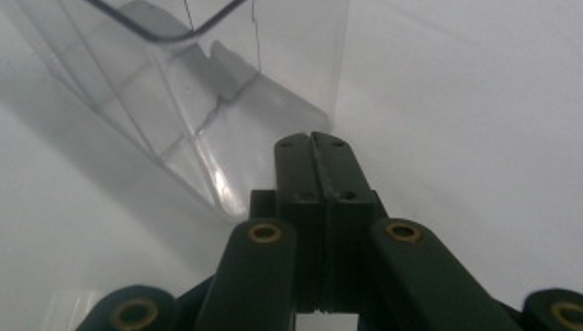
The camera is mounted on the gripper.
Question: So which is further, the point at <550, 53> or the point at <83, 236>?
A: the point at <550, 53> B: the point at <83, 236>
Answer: A

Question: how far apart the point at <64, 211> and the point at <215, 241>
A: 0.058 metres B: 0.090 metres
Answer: A

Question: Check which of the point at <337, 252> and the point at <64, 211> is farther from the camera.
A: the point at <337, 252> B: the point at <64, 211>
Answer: B

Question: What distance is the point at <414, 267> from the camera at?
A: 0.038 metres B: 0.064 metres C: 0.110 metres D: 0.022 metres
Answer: B

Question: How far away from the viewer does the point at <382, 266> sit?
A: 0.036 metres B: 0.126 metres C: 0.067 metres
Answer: C

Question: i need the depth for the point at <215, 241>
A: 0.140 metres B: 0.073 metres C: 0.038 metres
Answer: A

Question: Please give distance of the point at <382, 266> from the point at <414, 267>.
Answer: 0.005 metres.

